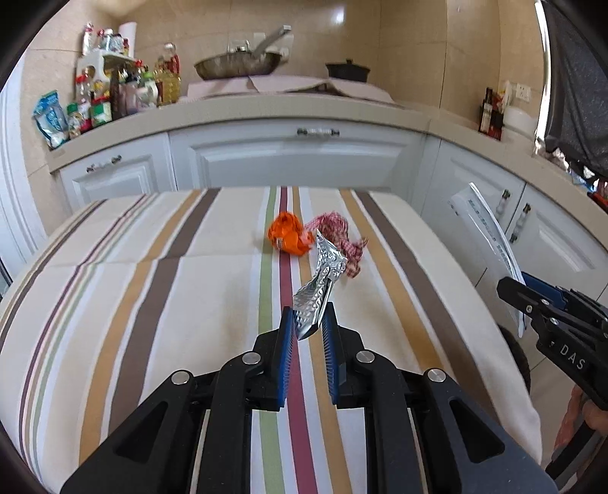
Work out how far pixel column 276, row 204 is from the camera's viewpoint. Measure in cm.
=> about 37 centimeters
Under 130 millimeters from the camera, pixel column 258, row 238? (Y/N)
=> N
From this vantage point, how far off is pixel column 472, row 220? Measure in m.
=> about 0.16 meters
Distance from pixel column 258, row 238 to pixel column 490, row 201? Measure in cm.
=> about 63 centimeters
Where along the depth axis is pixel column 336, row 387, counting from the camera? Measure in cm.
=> about 7 centimeters
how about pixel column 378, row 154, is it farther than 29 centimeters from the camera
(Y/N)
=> Y
